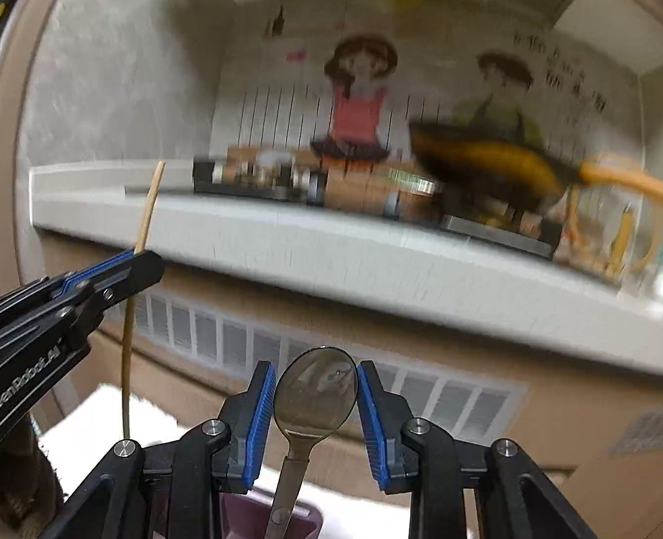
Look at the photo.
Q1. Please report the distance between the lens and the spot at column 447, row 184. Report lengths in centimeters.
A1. 43.6cm

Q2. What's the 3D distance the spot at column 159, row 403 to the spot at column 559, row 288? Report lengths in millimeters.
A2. 513mm

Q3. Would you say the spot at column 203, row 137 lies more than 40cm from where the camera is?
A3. yes

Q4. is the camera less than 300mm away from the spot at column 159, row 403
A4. no

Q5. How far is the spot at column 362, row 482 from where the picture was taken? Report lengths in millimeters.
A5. 303mm

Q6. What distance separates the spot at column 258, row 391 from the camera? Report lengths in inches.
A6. 3.7in

